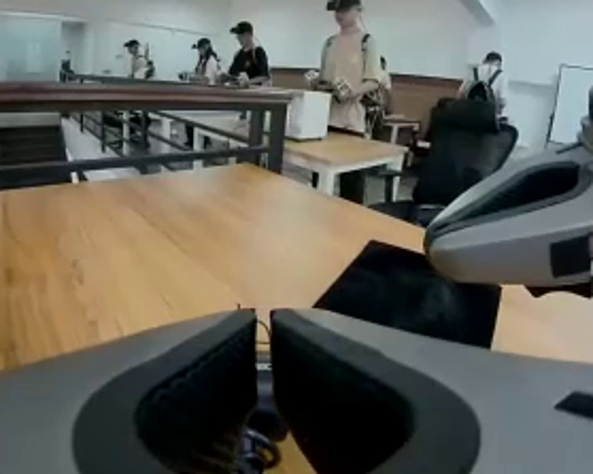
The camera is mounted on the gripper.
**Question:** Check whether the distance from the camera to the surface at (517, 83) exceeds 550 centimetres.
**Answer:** Nope.

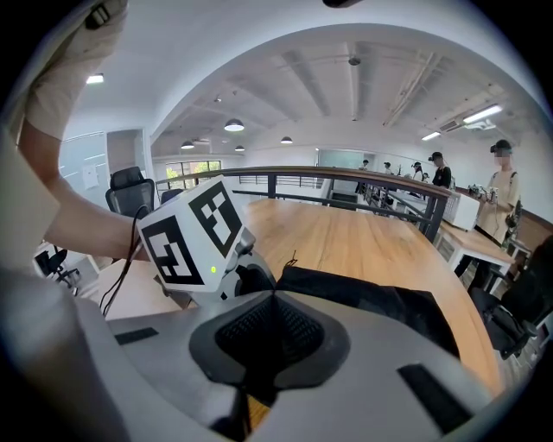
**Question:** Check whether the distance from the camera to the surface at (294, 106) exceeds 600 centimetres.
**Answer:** Nope.

